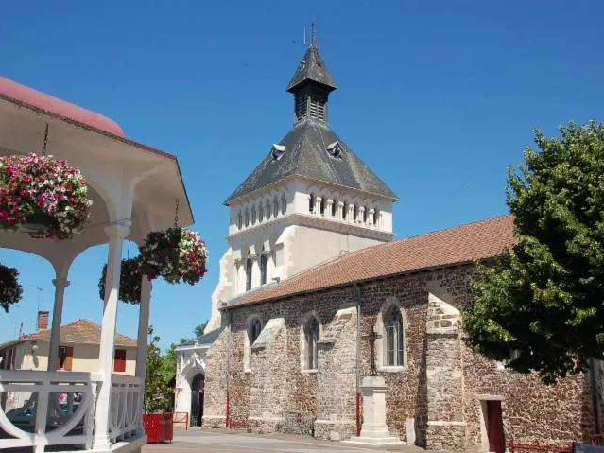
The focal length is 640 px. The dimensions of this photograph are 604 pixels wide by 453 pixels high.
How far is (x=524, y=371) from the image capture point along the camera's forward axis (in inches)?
512

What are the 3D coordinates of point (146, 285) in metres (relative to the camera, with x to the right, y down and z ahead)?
(-2.32, 0.87, 9.47)

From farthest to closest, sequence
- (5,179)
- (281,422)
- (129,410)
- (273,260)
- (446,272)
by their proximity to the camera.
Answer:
(273,260) → (281,422) → (446,272) → (129,410) → (5,179)

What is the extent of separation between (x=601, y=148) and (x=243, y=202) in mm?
32820

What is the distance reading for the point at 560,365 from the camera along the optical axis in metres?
12.9

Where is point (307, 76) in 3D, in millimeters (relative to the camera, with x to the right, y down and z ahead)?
(411, -10893, 46062)

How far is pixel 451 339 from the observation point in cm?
2051

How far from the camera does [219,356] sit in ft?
110

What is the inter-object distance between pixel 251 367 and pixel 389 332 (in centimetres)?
886

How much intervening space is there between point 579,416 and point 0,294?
14798 millimetres

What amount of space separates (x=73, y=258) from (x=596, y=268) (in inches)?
354

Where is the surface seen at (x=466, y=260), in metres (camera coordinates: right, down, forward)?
(5.31, 1.10, 20.49)

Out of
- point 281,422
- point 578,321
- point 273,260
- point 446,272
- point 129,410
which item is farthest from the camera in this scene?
point 273,260

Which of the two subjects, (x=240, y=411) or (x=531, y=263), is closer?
(x=531, y=263)

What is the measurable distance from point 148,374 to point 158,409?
13.6ft

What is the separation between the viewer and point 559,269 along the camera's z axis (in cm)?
1125

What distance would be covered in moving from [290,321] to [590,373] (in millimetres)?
14308

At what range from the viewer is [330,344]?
24530mm

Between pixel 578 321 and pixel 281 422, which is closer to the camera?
pixel 578 321

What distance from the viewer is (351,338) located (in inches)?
975

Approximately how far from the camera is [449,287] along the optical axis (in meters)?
21.4

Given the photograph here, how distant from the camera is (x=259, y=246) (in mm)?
40910

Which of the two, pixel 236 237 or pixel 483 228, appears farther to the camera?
pixel 236 237
